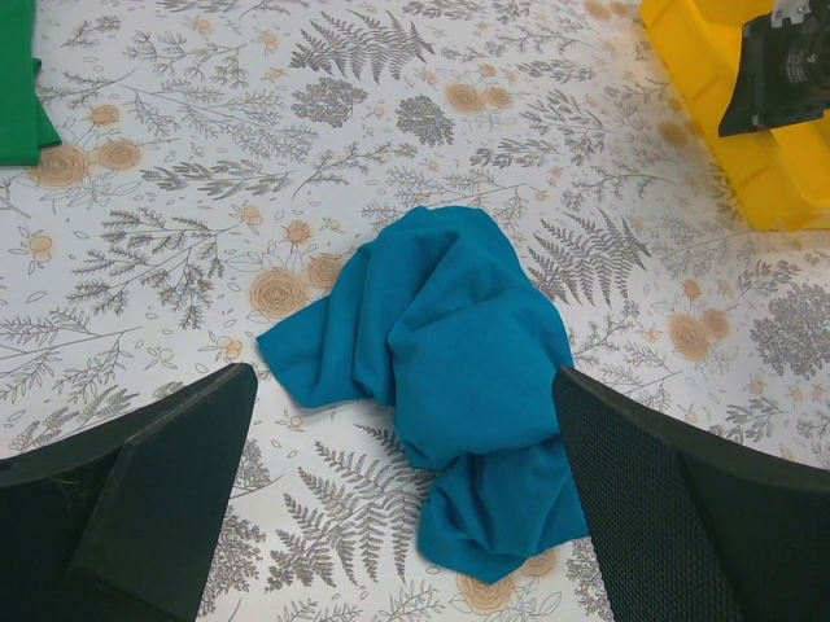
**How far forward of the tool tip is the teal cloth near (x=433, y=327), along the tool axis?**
121 millimeters

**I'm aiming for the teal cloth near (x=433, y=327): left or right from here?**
right

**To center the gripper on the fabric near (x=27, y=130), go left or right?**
left

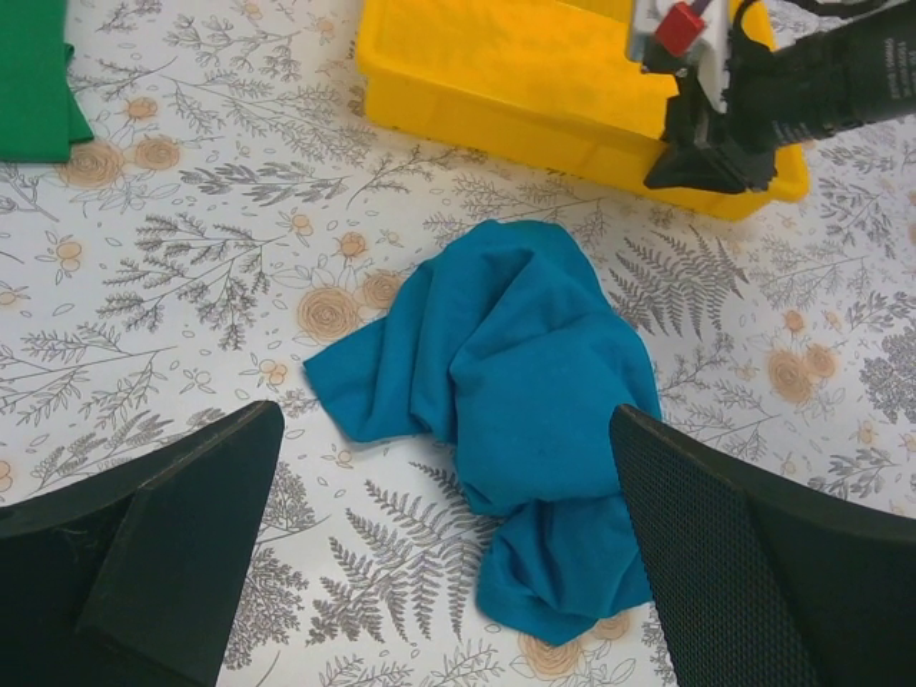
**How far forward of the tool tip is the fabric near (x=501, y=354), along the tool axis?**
120 millimeters

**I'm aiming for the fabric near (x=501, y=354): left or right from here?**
right

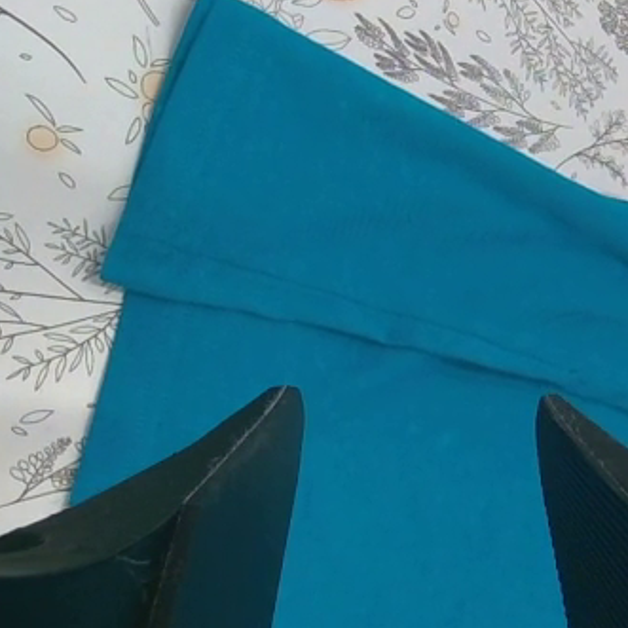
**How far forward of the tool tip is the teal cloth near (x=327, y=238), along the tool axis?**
117 millimeters

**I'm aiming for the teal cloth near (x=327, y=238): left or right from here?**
left

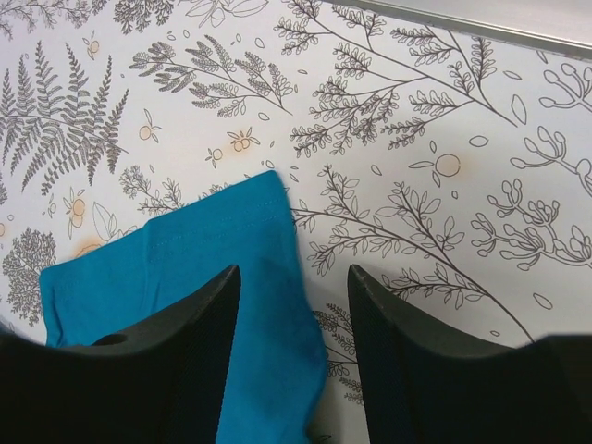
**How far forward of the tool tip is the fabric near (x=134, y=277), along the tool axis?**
25 millimeters

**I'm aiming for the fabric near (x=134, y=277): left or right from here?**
left

